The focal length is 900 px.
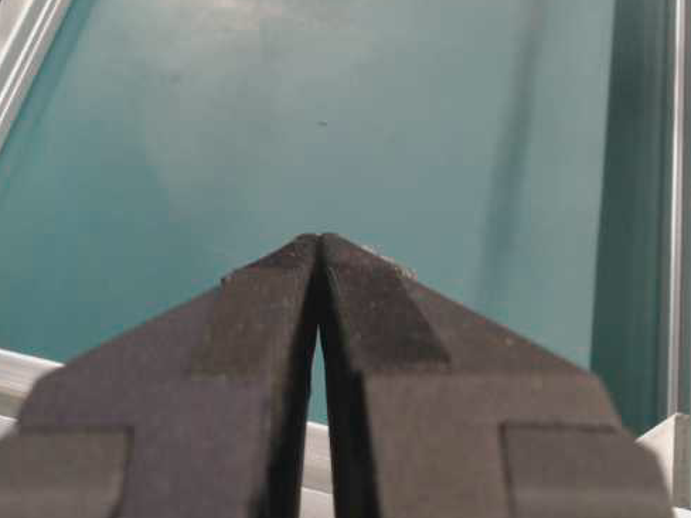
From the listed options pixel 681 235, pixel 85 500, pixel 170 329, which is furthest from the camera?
pixel 681 235

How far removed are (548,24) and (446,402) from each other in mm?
327

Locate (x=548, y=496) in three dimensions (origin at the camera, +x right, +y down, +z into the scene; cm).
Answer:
(1.4, 1.7, 6.6)

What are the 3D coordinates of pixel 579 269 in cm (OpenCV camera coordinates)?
(8.2, 0.4, 32.1)

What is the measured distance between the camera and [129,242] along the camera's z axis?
0.31 meters

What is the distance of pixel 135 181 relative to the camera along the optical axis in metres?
0.32

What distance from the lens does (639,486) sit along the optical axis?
0.07 m

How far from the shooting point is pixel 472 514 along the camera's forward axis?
0.212 ft

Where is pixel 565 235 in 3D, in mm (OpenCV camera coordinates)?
(79, -8, 328)

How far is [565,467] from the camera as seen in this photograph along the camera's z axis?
0.07m

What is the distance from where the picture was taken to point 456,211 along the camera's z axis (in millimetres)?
327

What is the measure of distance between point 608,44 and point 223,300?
0.31m

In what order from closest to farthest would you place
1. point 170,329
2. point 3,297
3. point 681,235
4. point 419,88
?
point 170,329 < point 3,297 < point 681,235 < point 419,88

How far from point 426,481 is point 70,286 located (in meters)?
0.25

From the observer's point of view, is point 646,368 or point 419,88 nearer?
point 646,368

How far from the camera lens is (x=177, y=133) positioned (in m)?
0.33

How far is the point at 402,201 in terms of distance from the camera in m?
0.33

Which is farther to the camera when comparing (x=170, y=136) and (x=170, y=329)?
(x=170, y=136)

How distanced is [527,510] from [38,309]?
0.25 meters

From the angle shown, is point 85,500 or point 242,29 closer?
point 85,500

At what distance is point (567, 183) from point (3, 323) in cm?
20.6

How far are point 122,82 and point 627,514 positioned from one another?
0.30 m

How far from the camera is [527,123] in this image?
349 millimetres
